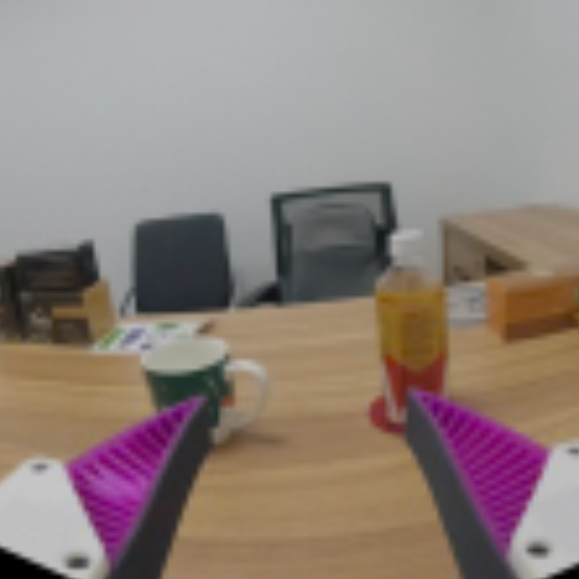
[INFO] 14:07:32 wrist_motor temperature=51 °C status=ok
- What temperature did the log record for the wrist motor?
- The log recorded a wrist motor temperature of 51 °C.
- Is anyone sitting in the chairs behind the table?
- No
- How much distance lies between the brown cardboard box at <539, 299> and the surface at <513, 237>, point to point?
- 66.1 cm
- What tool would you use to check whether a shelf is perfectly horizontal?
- A spirit level
- If I'm looking through this camera, how far away is the surface at <65, 211>?
- 181.6 cm
- Figure out the depth difference between the surface at <23, 221> and the closer white cup at <185, 367>
- 141.5 cm
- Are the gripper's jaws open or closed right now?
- Open
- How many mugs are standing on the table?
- One
